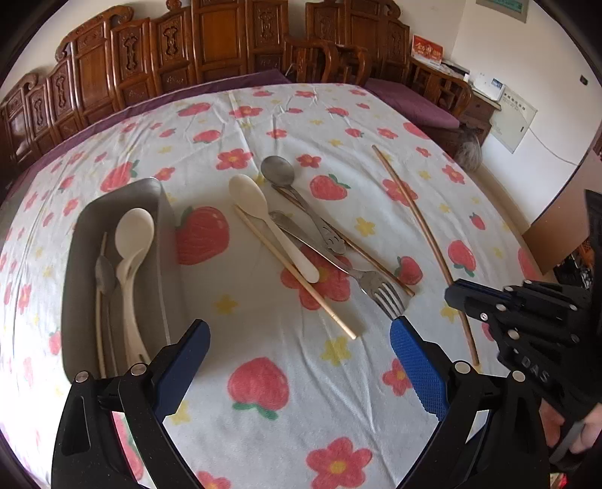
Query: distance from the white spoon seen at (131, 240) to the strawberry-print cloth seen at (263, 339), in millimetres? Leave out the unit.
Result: 172
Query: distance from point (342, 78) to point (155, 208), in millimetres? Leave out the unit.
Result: 863
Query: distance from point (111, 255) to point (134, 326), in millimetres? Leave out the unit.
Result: 115
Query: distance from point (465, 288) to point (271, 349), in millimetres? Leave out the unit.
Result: 159
